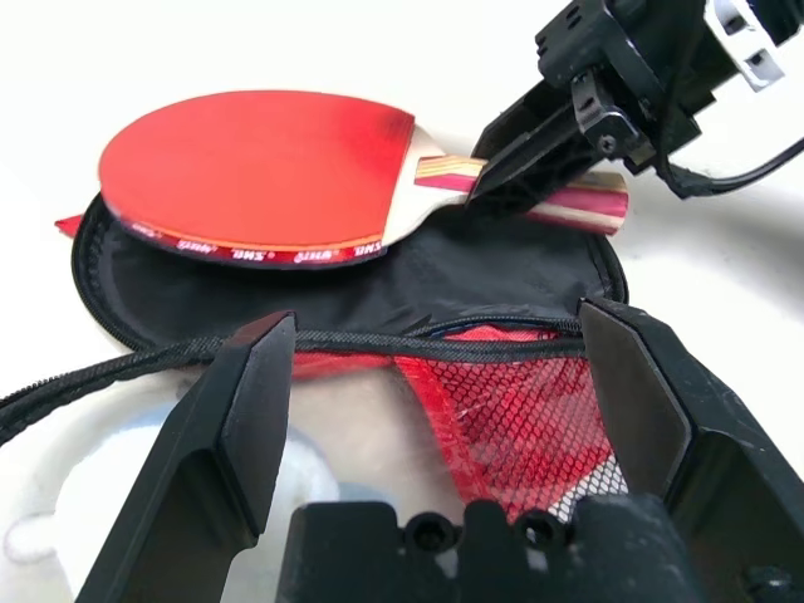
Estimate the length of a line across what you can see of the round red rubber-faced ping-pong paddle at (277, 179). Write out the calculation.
Actual size ≈ 18.7 cm
Opposite edges: (99, 179), (474, 179)
Size in pixels = 474 - 99 = 375 px
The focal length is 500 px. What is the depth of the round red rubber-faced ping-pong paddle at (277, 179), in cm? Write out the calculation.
Depth = focal length × actual size / size in pixels = 500 × 18.7 / 375 = 24.9 cm
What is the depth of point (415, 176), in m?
0.263
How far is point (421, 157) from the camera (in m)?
0.272
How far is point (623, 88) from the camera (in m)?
0.198
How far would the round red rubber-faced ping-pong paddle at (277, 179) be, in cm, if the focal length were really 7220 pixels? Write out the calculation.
Depth = focal length × actual size / size in pixels = 7220 × 18.7 / 375 = 360.0 cm
